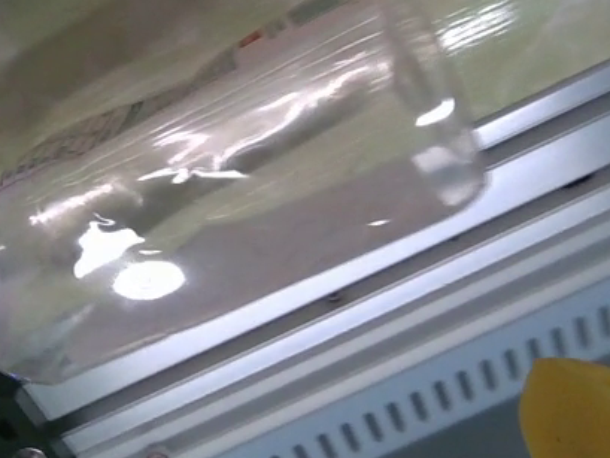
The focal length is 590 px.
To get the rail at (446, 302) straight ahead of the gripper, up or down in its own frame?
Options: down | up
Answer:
down
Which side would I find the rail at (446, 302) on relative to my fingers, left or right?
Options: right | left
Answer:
right
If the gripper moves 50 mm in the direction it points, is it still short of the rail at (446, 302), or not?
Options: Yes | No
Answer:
Yes
